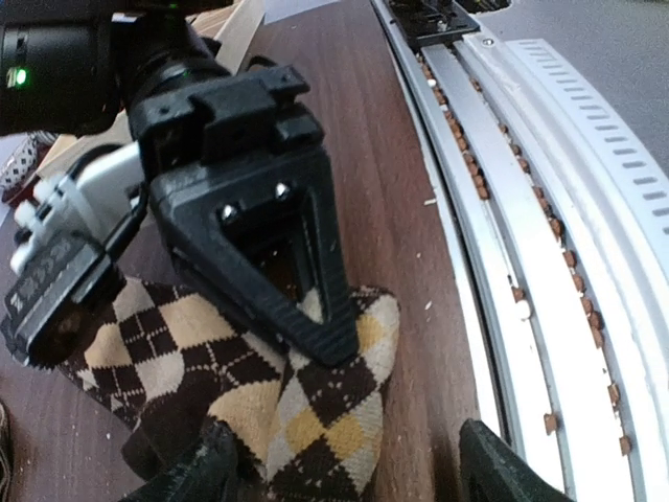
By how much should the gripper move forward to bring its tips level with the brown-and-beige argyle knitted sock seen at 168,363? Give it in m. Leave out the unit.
0.06

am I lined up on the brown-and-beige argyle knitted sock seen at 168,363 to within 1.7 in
Nope.

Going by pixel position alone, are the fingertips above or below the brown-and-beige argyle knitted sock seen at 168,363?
Below.

